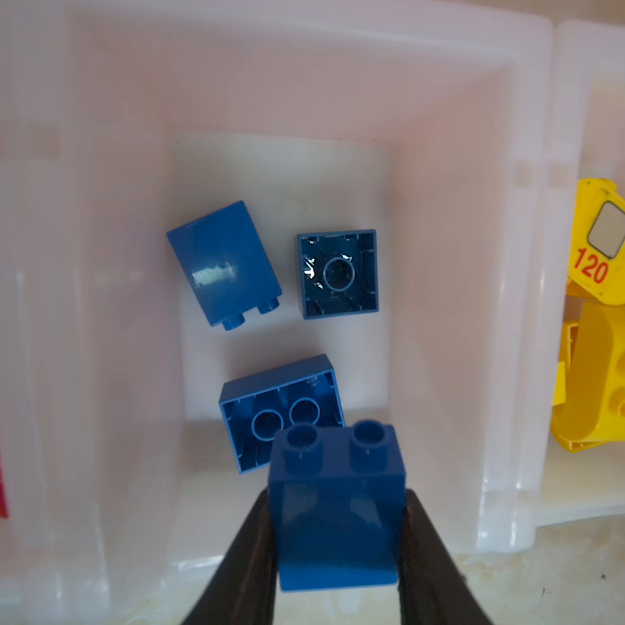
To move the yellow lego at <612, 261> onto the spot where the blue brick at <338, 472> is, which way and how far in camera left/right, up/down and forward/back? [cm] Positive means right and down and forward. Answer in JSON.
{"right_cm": -12.2, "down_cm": 5.4, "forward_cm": -7.5}
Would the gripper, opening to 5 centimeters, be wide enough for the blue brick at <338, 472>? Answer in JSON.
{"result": true}
